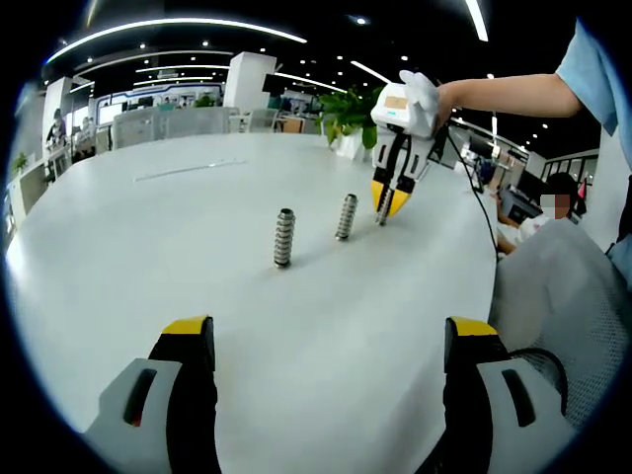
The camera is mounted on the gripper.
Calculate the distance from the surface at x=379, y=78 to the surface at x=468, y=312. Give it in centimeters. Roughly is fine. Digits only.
641
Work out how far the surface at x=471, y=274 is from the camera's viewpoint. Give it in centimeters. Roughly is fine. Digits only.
24
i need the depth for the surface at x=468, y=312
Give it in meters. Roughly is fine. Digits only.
0.18
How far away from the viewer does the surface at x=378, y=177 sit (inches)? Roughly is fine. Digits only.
11
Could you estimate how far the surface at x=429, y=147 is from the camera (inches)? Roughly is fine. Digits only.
9
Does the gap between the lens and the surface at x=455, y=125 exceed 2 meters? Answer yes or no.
yes
